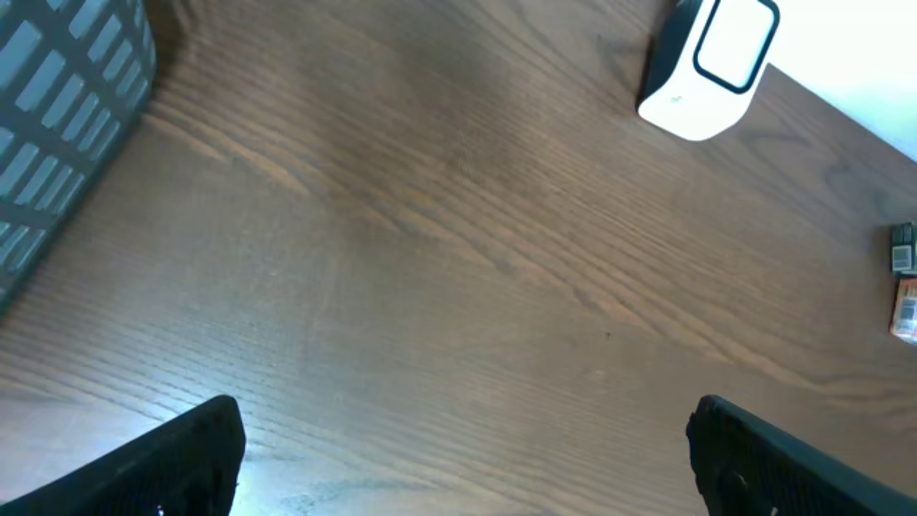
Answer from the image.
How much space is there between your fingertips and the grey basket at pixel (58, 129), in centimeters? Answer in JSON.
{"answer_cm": 24.1}

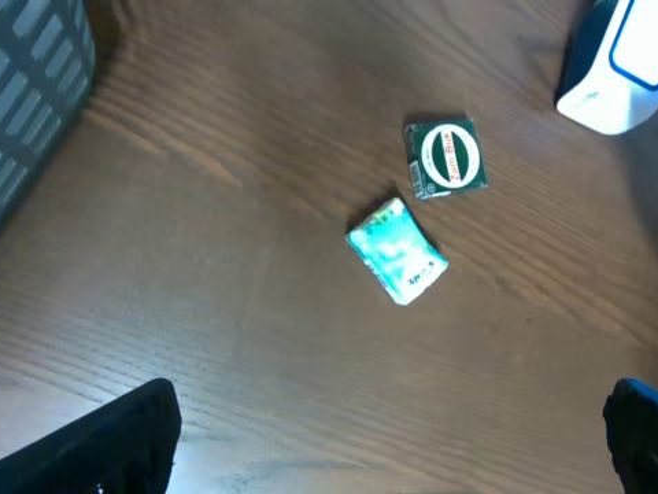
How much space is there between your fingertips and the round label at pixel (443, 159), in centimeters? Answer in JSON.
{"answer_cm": 31.9}

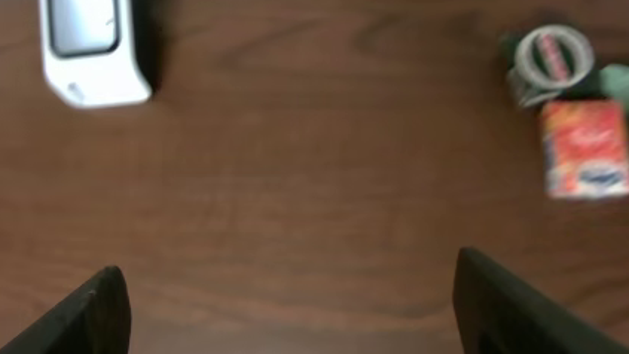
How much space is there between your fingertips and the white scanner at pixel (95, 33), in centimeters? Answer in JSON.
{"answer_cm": 39.8}

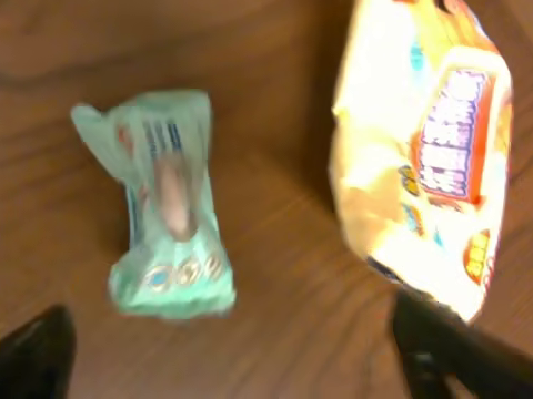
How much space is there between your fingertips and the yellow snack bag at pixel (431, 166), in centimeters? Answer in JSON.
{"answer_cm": 17.2}

